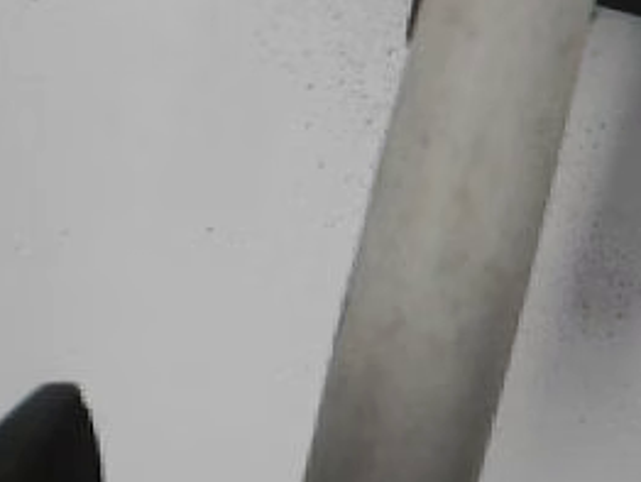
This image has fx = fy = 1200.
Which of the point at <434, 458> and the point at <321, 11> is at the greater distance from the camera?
The point at <321, 11>.
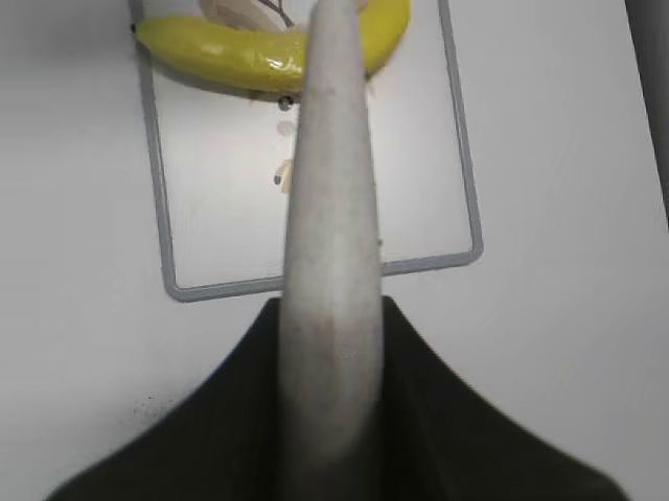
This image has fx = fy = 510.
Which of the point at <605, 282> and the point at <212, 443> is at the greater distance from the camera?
The point at <605, 282>.
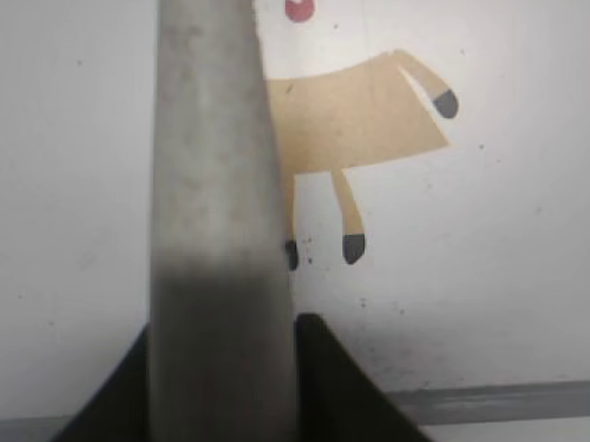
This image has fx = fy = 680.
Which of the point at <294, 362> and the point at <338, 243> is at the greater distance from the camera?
The point at <338, 243>.
